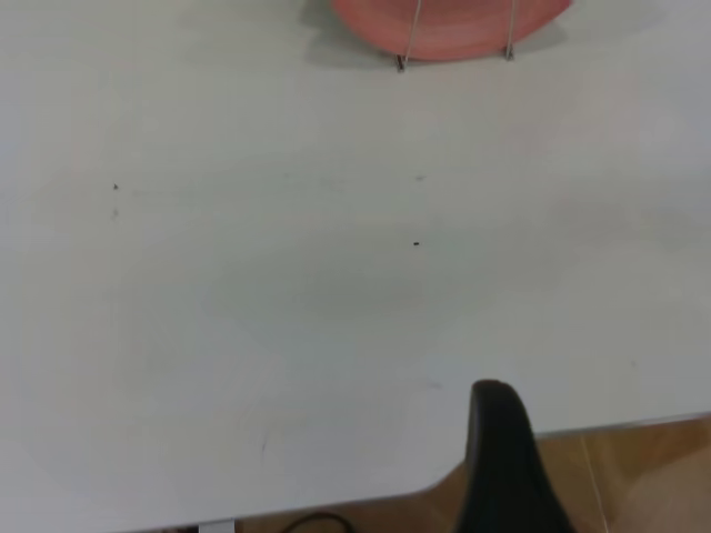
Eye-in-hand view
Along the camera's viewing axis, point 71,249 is 18 in out.
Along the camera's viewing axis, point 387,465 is 16 in out.
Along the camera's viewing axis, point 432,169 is 19 in out.
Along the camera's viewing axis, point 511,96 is 20 in out.
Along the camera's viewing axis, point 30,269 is 18 in out.
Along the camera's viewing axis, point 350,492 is 16 in out.
